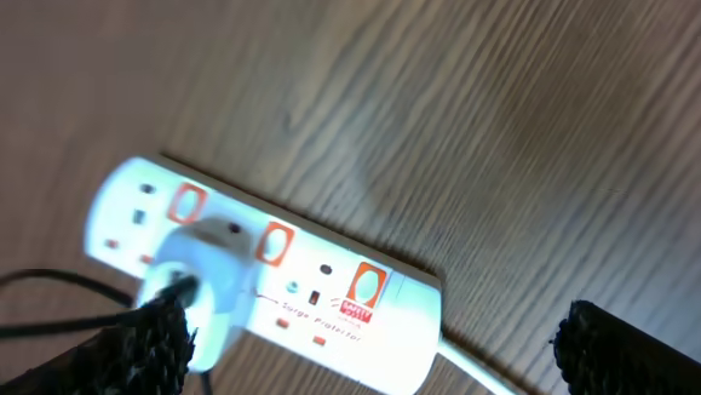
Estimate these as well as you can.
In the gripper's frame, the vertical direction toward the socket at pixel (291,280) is down.
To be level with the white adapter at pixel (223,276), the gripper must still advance 2.9 inches.
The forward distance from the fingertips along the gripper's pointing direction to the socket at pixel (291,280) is 3.7 inches.
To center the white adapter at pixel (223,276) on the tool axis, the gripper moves 2.9 inches to the left and 1.9 inches down.
